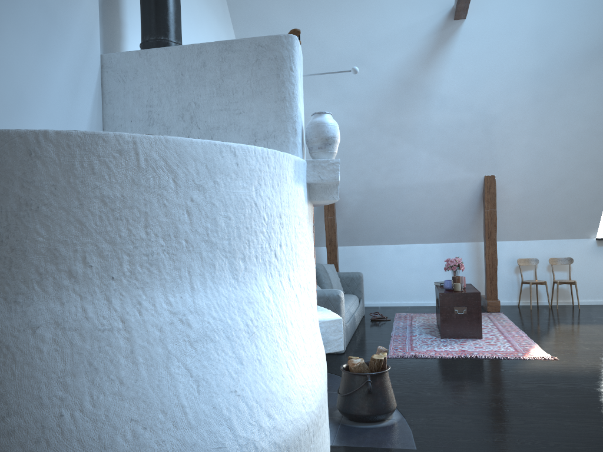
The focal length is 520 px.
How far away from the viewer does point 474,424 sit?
312 centimetres

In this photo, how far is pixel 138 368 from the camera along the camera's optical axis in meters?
1.82

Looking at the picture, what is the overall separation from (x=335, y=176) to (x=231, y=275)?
982mm

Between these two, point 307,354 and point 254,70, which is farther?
point 254,70

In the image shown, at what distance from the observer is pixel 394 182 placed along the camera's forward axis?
24.1 ft

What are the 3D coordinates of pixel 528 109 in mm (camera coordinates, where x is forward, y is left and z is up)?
(6377, -2772, 1427)

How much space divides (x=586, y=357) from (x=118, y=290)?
4.23 metres

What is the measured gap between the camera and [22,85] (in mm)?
2487

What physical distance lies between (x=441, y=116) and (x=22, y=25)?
5.15m

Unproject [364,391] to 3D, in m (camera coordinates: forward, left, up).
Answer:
(3.21, -0.39, -1.02)

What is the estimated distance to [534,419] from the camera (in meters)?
3.16

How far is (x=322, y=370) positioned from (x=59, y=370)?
1344 mm

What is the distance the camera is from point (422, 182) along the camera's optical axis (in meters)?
7.27

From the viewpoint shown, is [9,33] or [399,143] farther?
[399,143]

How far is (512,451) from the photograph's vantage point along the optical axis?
2729mm

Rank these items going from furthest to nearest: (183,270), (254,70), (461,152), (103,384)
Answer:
(461,152) → (254,70) → (183,270) → (103,384)

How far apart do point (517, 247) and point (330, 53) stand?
400 cm

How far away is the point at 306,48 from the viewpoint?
20.5 feet

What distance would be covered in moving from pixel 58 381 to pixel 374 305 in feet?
22.0

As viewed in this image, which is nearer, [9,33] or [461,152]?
[9,33]

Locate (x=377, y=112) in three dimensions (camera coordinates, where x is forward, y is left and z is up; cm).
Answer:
(667, -97, 145)

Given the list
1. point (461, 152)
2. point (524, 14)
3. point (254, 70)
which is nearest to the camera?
point (254, 70)

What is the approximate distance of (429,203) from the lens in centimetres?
749
